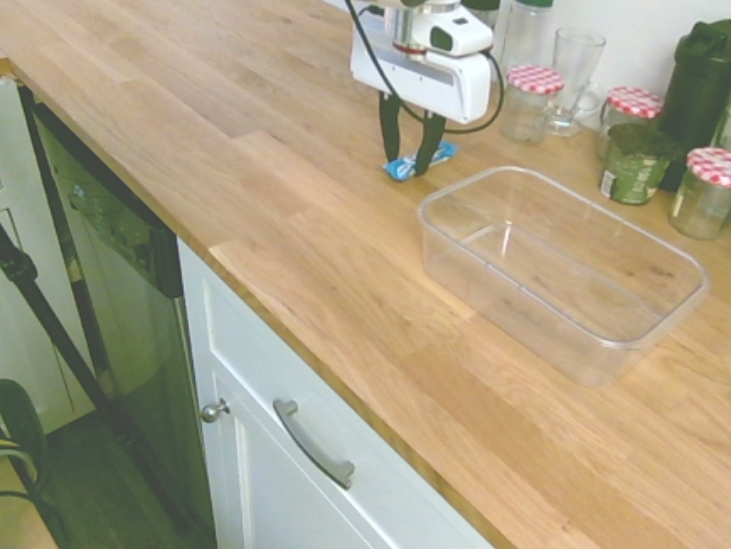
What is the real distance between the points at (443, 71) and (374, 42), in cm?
11.4
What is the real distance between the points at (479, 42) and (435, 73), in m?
0.065
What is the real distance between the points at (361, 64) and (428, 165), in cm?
15.6
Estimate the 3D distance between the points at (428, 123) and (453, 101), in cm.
5.9
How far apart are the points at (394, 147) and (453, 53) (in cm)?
19.5
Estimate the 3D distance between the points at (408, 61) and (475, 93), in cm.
10.1
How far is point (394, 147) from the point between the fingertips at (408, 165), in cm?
3.2
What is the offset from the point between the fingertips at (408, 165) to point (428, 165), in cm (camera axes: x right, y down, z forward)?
2.5, 0.4, -3.1
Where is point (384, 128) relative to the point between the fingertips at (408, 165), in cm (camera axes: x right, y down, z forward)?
-3.1, -4.7, -1.1
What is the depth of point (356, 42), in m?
0.837
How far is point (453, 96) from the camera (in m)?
0.758
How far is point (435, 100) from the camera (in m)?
0.779
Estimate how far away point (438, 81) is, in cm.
76.5
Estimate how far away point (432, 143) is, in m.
0.821
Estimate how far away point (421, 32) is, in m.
0.732
